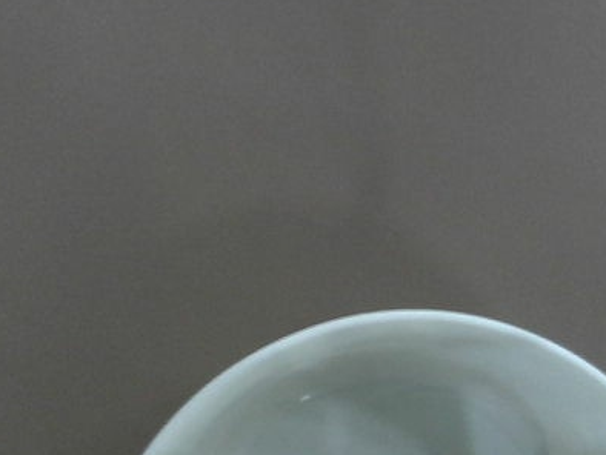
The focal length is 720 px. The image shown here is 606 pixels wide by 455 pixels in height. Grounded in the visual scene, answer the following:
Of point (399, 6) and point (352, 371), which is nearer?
point (352, 371)

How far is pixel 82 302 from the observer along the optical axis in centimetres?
18.1

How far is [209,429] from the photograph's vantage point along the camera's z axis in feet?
0.490

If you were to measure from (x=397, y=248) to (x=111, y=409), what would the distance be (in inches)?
3.20

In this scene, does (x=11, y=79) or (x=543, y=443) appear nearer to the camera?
(x=543, y=443)

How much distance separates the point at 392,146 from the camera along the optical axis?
0.187m

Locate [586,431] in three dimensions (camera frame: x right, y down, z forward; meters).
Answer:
(0.059, 0.043, 0.149)

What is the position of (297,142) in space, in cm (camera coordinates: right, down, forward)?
(-0.1, -2.2, 18.7)

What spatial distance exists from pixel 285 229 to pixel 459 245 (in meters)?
0.045

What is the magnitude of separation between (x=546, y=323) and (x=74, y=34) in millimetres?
144

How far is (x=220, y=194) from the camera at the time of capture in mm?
185

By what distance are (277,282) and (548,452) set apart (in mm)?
76

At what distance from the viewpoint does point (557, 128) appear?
188 millimetres

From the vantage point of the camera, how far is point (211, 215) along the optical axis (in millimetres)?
184

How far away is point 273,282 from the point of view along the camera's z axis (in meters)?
0.182

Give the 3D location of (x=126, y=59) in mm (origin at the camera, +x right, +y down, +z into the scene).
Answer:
(-46, -44, 188)

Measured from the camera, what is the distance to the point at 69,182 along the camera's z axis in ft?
0.604

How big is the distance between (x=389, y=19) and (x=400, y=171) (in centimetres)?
4.2

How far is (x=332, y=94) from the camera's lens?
0.618ft

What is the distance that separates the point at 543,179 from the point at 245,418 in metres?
0.098
